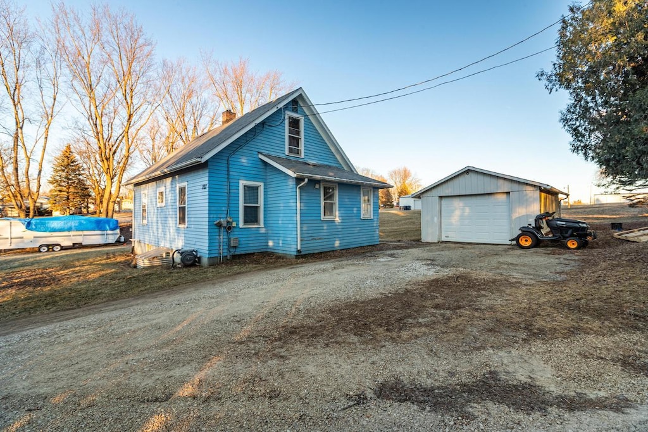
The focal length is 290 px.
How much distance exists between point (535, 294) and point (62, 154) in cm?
4185

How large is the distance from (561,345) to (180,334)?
4.41m

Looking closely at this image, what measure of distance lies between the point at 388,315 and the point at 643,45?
32.4 ft

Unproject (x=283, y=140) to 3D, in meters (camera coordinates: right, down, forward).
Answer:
(-1.67, -3.15, 12.12)

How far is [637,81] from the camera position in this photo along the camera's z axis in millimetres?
7922

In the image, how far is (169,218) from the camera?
12.0 m

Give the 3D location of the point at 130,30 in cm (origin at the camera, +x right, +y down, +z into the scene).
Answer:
(-1536, -1471, 2311)

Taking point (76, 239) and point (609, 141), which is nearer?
point (609, 141)

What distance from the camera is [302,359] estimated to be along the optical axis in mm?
2922

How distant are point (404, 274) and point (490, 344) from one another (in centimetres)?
367

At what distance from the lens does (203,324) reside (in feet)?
13.2

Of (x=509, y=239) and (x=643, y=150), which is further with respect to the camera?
(x=509, y=239)

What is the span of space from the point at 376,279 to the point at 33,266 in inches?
490

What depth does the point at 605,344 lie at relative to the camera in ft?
10.2

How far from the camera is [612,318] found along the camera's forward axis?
3771 mm

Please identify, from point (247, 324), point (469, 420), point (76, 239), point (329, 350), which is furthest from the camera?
point (76, 239)

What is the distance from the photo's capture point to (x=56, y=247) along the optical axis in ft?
57.1

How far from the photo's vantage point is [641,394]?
2.27m

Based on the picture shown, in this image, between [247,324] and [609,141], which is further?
[609,141]

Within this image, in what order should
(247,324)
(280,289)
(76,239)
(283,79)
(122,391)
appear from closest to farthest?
(122,391)
(247,324)
(280,289)
(76,239)
(283,79)

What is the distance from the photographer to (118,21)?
891 inches

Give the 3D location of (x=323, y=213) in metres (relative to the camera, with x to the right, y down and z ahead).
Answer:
(-0.01, -0.09, 11.42)

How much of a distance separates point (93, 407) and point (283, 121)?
11.2 m
